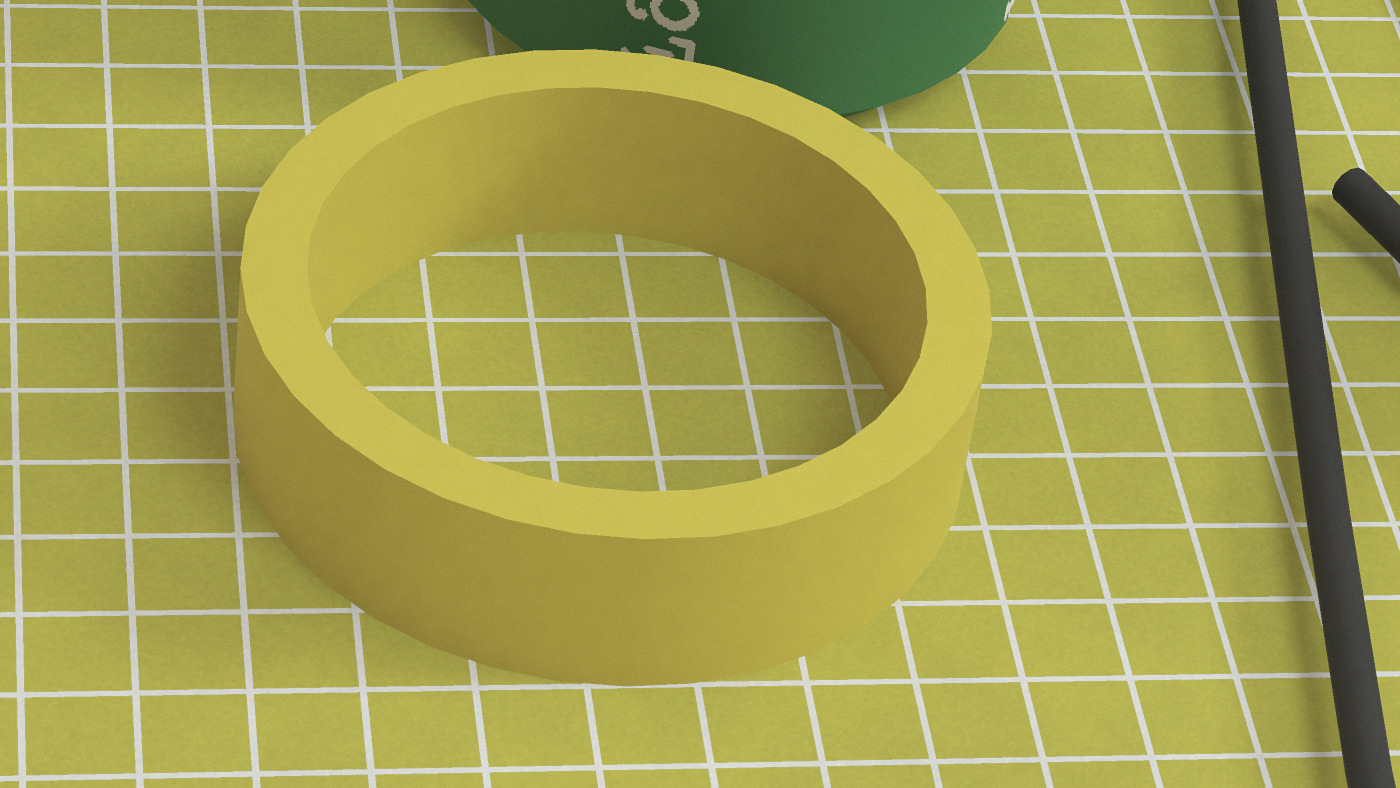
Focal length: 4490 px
Euclidean distance point (1073, 176) to point (939, 451) (inches) ... 3.5
point (167, 52) distance to camera (inches) ... 24.0
point (425, 598) distance from viewpoint (inches) ... 20.7
